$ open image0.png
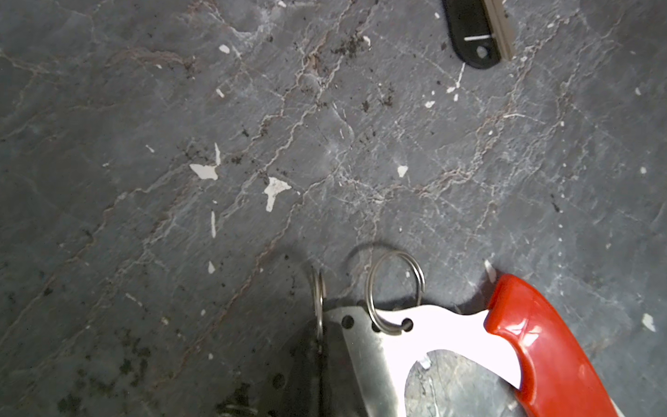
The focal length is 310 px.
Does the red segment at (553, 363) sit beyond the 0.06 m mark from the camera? yes
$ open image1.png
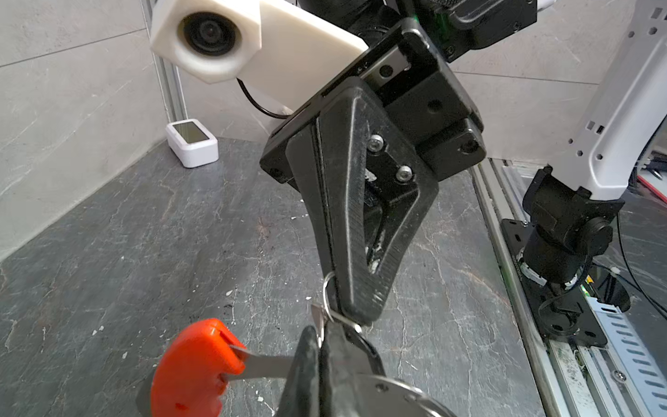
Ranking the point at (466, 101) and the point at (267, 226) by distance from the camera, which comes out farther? the point at (267, 226)
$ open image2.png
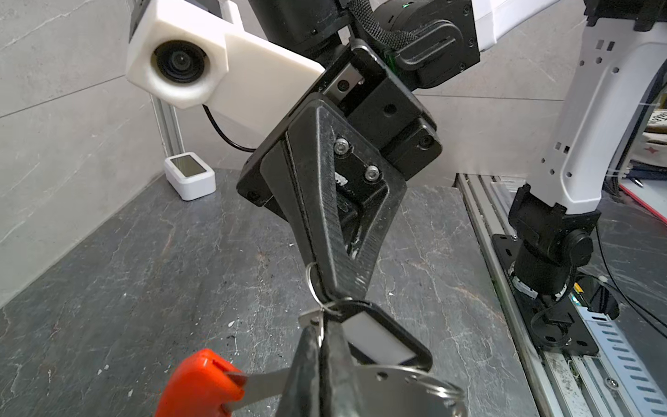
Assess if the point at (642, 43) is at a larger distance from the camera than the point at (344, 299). yes
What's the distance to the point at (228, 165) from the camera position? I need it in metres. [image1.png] 0.657 m
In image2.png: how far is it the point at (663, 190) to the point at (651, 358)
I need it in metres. 0.457 m
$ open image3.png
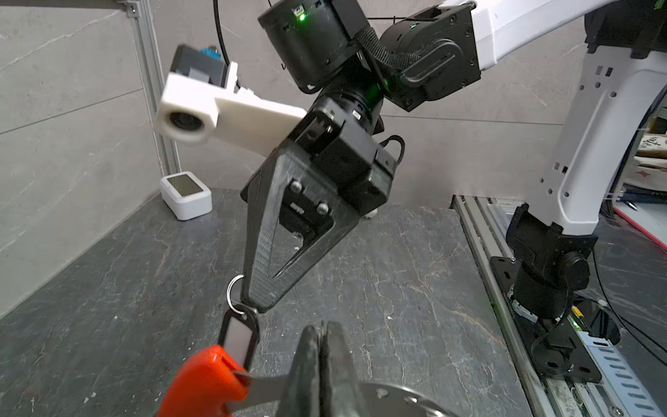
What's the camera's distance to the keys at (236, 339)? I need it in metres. 0.154 m
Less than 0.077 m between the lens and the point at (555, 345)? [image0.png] no
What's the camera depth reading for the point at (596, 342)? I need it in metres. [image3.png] 0.447 m
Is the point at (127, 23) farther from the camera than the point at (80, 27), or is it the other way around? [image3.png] the point at (127, 23)
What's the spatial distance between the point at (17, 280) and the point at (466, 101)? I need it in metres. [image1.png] 0.577 m
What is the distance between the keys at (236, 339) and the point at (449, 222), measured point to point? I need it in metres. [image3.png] 0.597 m
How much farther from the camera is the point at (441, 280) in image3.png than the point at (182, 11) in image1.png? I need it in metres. 0.446 m
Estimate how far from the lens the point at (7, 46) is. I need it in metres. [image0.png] 0.098 m
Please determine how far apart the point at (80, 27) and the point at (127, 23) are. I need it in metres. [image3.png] 0.121 m
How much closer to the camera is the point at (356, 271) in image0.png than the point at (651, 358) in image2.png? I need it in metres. 0.298 m
